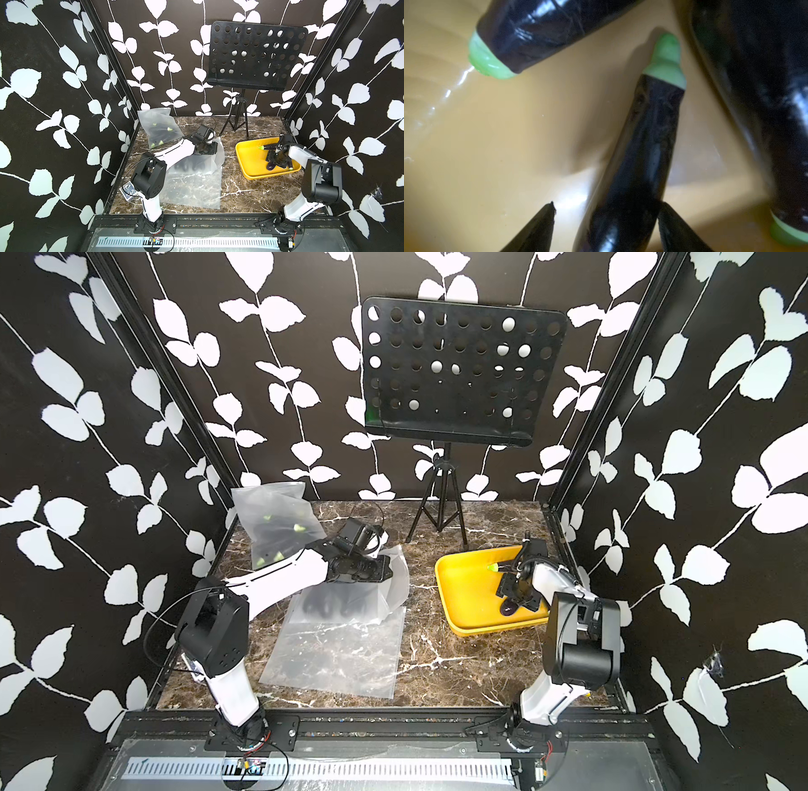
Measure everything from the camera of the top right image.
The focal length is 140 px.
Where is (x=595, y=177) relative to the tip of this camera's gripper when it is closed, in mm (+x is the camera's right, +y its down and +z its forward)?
(-7, -14, 20)

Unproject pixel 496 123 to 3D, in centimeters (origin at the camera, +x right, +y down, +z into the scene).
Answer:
(-8.6, -0.4, 11.4)

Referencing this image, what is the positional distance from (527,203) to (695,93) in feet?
0.52

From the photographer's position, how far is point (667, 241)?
68 millimetres

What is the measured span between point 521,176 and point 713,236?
0.540ft

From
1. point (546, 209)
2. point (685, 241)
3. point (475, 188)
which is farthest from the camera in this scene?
point (475, 188)

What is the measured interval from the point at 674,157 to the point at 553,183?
0.327 feet

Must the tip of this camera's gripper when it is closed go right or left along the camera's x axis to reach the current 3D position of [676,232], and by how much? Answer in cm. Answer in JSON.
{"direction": "right", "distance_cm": 3.2}

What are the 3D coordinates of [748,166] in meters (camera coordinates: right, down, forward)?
(0.100, 0.024, 0.097)

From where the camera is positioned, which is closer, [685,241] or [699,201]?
[685,241]

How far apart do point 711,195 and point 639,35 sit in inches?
4.65

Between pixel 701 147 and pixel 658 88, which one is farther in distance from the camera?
pixel 701 147

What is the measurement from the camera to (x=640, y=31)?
8.8 centimetres

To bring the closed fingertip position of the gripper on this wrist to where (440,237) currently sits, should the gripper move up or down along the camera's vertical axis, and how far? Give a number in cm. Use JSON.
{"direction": "down", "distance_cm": 5.8}

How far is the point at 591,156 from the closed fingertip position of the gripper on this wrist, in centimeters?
3.6

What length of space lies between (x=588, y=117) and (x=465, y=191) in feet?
0.45

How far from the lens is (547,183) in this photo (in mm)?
121

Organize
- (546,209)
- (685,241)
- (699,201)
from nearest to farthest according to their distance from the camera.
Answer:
(685,241)
(546,209)
(699,201)

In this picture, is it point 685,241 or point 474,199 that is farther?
point 474,199

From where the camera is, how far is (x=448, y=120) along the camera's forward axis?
11.9 cm

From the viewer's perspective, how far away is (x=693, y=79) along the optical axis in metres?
0.09

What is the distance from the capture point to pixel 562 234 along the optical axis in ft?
0.43

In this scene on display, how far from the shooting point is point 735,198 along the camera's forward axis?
0.10 metres

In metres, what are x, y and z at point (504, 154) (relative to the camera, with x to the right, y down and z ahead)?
(-0.084, 0.020, 0.120)

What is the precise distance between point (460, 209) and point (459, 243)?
43 mm

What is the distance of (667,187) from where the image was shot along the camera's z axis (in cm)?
10.9

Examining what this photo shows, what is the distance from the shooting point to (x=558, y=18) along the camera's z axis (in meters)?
0.07
